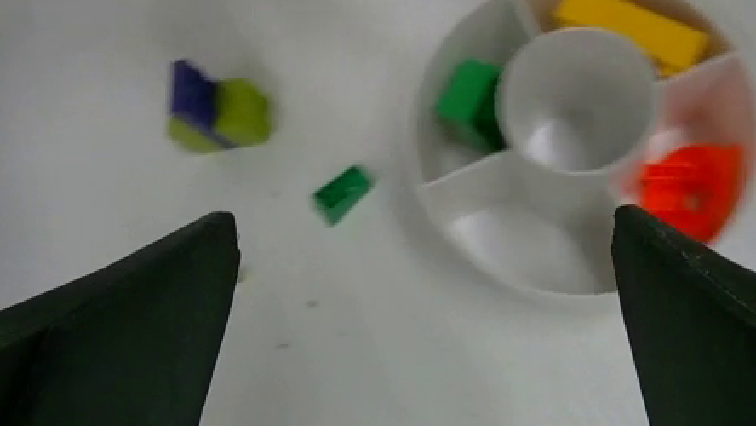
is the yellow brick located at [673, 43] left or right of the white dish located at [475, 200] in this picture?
right
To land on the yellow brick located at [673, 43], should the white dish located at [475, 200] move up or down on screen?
up
